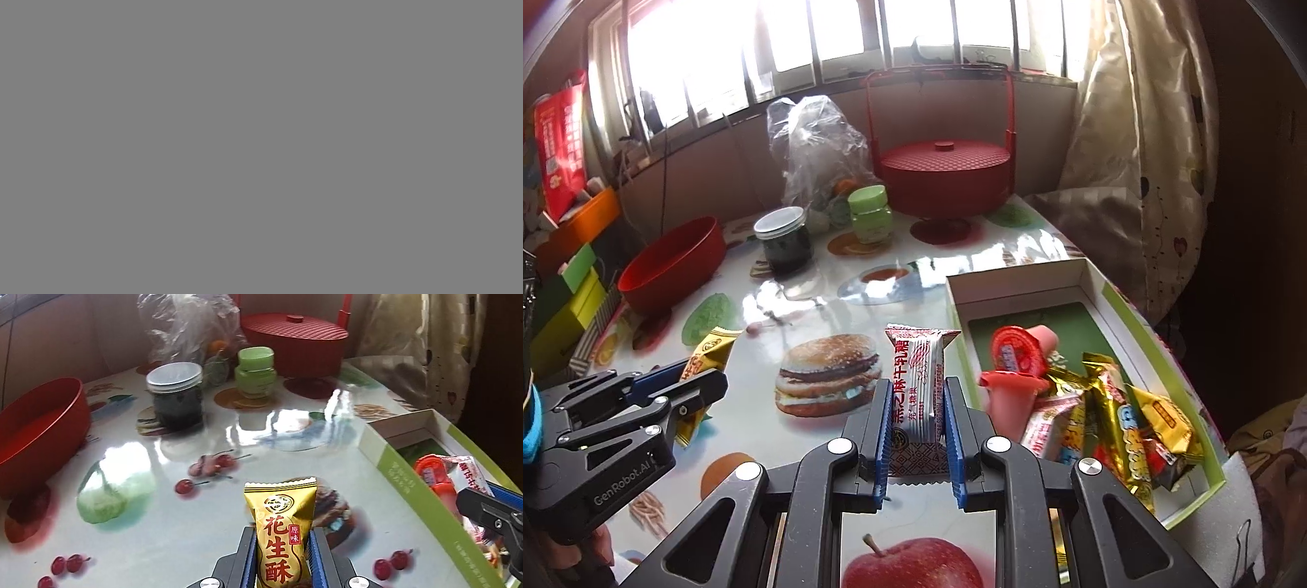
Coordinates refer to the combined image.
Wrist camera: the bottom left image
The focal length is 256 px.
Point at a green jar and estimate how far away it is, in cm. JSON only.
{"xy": [255, 371], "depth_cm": 33.5}
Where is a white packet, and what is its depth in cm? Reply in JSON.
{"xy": [469, 474], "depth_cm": 13.6}
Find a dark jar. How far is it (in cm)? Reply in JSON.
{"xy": [176, 395], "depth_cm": 27.8}
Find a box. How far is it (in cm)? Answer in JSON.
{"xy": [428, 506], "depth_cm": 21.9}
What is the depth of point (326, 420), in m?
0.337
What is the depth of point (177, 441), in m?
0.282
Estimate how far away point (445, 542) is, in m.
0.204
